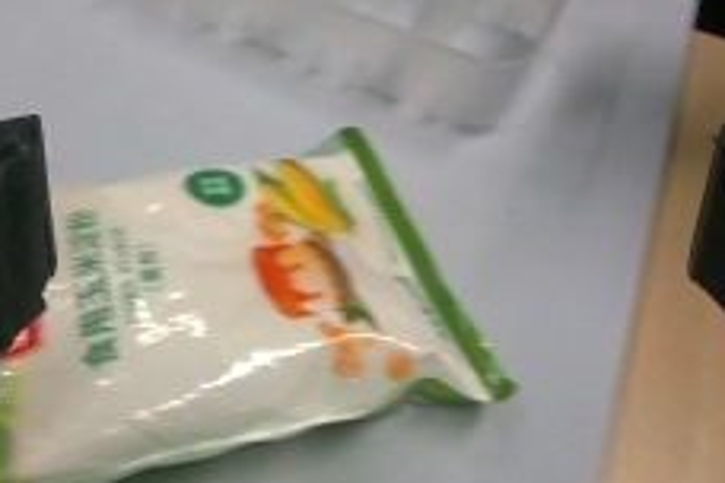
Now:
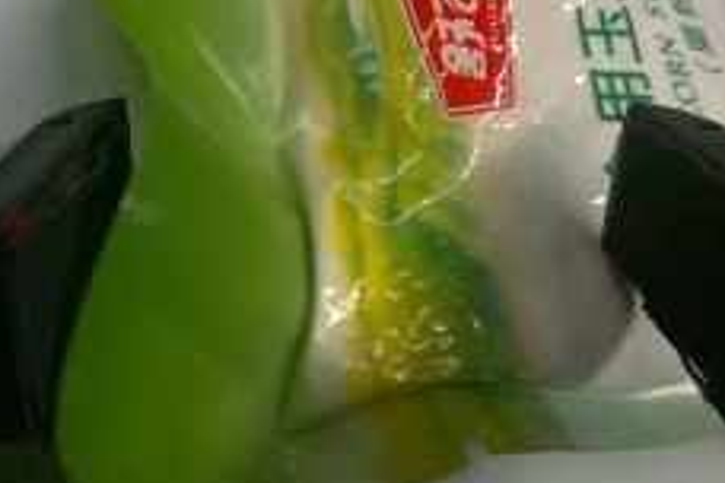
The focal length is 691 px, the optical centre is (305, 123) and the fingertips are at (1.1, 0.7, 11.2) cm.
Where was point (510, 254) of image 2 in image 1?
[23, 418]
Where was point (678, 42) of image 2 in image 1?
[136, 281]
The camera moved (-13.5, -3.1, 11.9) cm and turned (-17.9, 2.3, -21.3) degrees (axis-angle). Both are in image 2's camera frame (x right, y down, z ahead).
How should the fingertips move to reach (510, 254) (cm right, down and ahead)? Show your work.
In image 1: (23, 418)
Lens distortion: small
Without the rotation = (23, 418) rotated by (17.9, -2.3, 21.3) degrees = (-39, 74)
Parallax in x = -39 - 510 = -549 px
Pixels from centre = -39 - 305 = -344 px
Depth = (focal length * move right - pixels from centre * move ahead) / parallax = (691 * (-13.5) - (-344) * 11.9) / (-549) = (-9328.5 - (-4093.6)) / (-549) = -5234.9 / (-549) = 9.5 cm
Right of the camera = (x - centre x) * depth / focal length = (510 - 305) * 9.5 / 691 = 2.8 cm
Down from the camera = (y - centre y) * depth / focal length = (254 - 123) * 9.5 / 691 = 1.8 cm
Offset = (right, down, depth) - fingertips = (2.8, 1.8, 9.5) - (1.1, 0.7, 11.2) = (1.7, 1.1, -1.7) cm
Between the fingers? yes
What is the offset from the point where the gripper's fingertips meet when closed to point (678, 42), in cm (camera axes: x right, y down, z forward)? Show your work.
In image 1: (136, 281)
Lens distortion: small
Without the rotation = (136, 281) rotated by (17.9, -2.3, 21.3) degrees = (102, -10)
Parallax in x = 102 - 678 = -576 px
Pixels from centre = 102 - 305 = -203 px
Depth = (focal length * move right - pixels from centre * move ahead) / parallax = (691 * (-13.5) - (-203) * 11.9) / (-576) = (-9328.5 - (-2415.7)) / (-576) = -6912.8 / (-576) = 12.0 cm
Right of the camera = (x - centre x) * depth / focal length = (678 - 305) * 12.0 / 691 = 6.5 cm
Down from the camera = (y - centre y) * depth / focal length = (42 - 123) * 12.0 / 691 = -1.4 cm
Offset = (right, down, depth) - fingertips = (6.5, -1.4, 12.0) - (1.1, 0.7, 11.2) = (5.4, -2.1, 0.8) cm
Between the fingers? no
